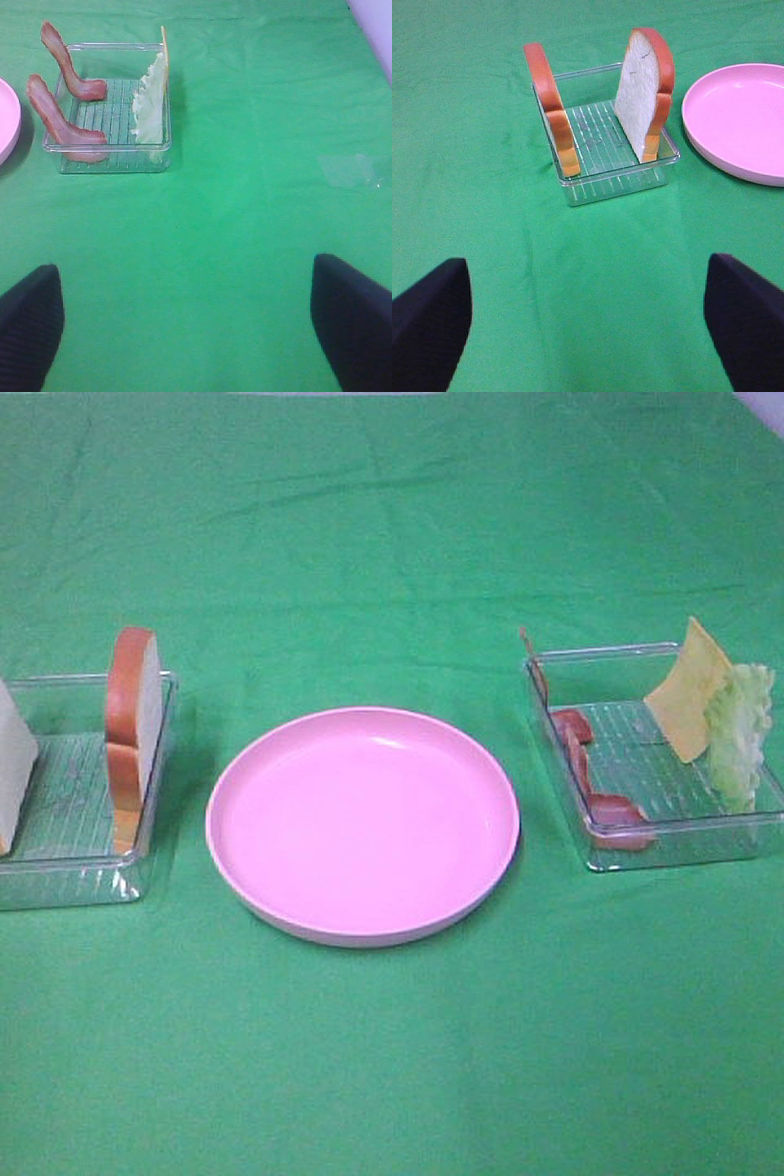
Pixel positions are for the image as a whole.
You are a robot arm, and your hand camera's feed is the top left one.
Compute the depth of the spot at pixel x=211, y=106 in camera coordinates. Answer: The spot at pixel x=211, y=106 sits about 0.535 m away.
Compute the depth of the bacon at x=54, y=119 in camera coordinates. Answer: The bacon at x=54, y=119 sits about 0.434 m away.
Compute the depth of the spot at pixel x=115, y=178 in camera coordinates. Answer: The spot at pixel x=115, y=178 sits about 0.452 m away.
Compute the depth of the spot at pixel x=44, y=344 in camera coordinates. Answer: The spot at pixel x=44, y=344 sits about 0.104 m away.
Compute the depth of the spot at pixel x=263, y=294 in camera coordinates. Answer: The spot at pixel x=263, y=294 sits about 0.382 m away.
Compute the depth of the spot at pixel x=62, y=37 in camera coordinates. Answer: The spot at pixel x=62, y=37 sits about 0.607 m away.
